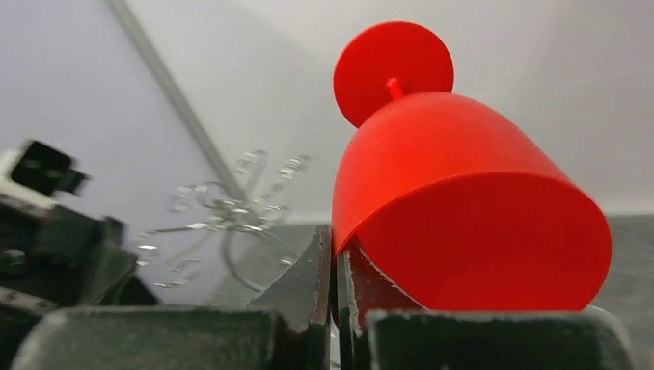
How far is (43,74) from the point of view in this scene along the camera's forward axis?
2.604 feet

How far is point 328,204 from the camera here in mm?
1037

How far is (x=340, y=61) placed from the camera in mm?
249

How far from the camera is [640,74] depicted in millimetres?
563

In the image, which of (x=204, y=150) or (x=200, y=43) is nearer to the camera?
(x=200, y=43)

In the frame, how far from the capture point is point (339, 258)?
4.37 inches

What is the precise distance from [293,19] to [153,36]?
15.15 inches

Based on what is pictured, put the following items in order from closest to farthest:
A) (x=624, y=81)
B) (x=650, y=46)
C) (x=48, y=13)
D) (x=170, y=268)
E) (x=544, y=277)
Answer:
(x=544, y=277) → (x=650, y=46) → (x=624, y=81) → (x=48, y=13) → (x=170, y=268)

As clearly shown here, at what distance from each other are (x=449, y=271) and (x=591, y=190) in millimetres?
669

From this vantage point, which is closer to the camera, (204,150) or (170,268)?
(170,268)

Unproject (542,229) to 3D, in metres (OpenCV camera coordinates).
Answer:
(0.073, 0.015, 0.138)

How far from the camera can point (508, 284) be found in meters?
0.15

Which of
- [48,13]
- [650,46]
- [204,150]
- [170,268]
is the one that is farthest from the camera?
[204,150]

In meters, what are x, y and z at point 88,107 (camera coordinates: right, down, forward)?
(-0.482, -0.157, 0.854)

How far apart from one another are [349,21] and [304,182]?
42.4 centimetres

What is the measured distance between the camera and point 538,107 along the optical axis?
65.6 centimetres

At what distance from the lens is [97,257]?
0.33 metres

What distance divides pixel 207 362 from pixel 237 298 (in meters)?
0.94

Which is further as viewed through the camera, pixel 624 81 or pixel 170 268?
pixel 170 268

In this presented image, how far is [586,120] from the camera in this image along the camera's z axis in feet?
2.08

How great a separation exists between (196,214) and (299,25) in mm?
531

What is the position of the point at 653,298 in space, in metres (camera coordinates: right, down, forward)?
(0.430, 0.149, 0.530)

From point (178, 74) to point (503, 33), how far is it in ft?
2.38
